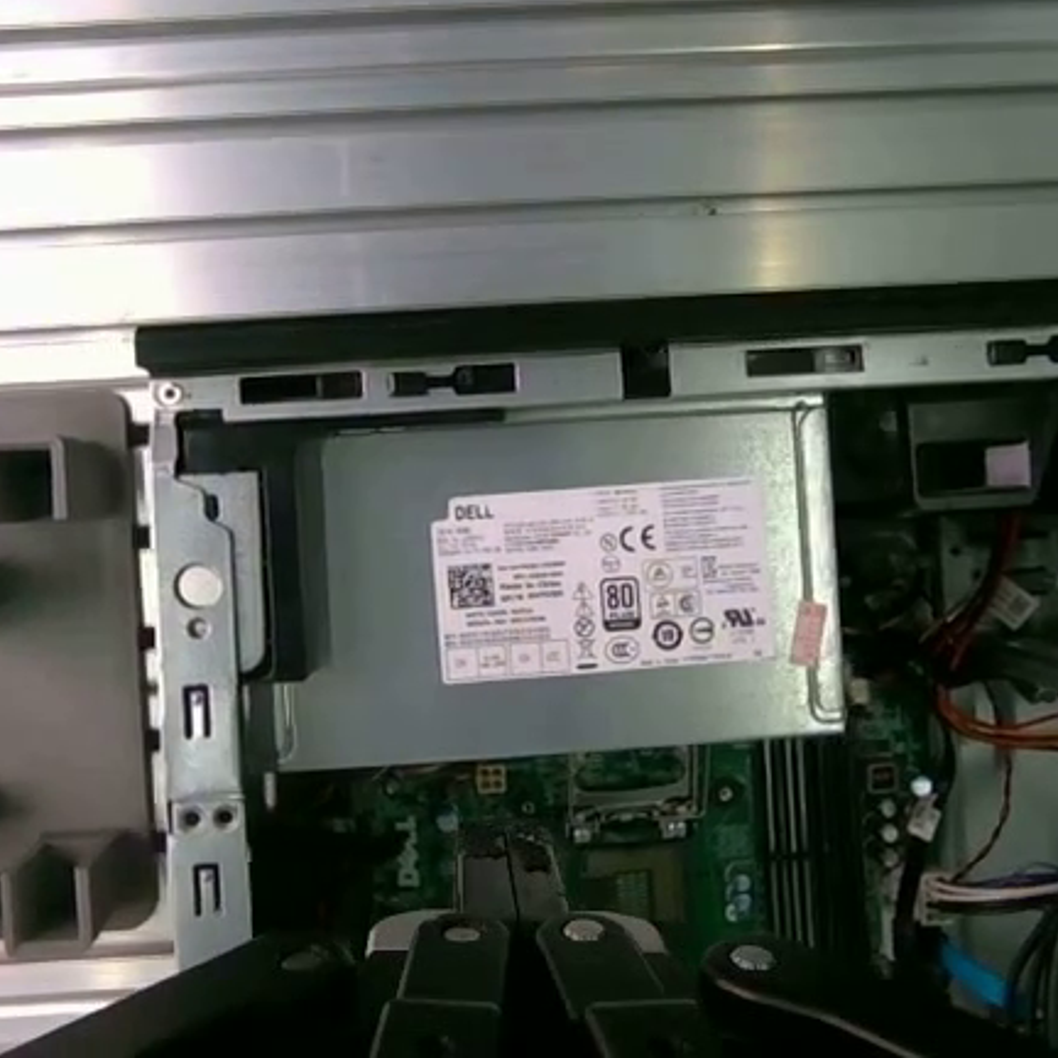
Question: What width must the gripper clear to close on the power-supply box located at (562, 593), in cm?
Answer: 7.5cm, roughly.

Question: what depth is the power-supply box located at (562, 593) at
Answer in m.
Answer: Around 0.221m.

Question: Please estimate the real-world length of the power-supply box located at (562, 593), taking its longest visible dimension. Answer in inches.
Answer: It measures roughly 4.6in.

